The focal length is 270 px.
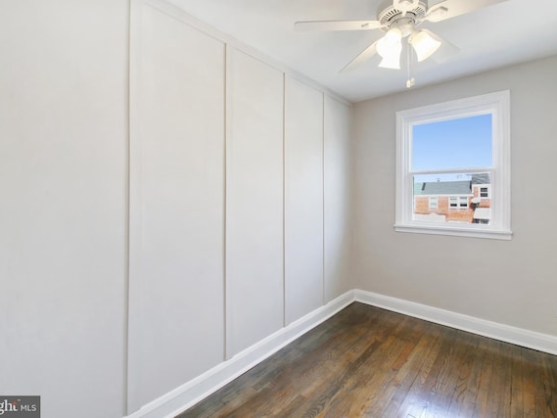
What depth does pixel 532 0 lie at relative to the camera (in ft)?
5.01

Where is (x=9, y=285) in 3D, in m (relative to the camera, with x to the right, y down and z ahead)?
(-1.11, 0.32, 1.15)

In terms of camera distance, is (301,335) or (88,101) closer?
(88,101)

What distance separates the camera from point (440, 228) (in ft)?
8.95

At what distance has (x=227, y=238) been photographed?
6.34 feet

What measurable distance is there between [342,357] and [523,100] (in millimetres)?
2698

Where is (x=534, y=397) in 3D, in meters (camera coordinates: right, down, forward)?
(1.67, 1.23, 1.70)

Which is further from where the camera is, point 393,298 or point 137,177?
point 393,298

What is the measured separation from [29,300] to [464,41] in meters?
3.05

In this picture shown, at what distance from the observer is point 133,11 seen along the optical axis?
1.47 meters

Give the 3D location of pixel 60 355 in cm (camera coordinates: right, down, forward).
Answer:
(-100, 68, 127)

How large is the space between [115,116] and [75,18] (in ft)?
1.48

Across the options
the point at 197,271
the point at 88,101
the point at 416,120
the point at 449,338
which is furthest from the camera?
the point at 416,120

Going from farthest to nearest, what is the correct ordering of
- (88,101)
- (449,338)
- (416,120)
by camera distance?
1. (416,120)
2. (449,338)
3. (88,101)

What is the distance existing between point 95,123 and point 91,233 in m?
0.54

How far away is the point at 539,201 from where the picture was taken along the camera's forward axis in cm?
221

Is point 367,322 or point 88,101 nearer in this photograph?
point 88,101

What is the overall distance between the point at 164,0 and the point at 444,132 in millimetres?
2714

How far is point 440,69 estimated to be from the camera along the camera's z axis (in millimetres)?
2378

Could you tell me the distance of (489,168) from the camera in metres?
2.46

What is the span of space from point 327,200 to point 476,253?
1.52 metres

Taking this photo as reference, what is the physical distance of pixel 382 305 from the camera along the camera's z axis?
3123 mm

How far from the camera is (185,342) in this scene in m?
1.72
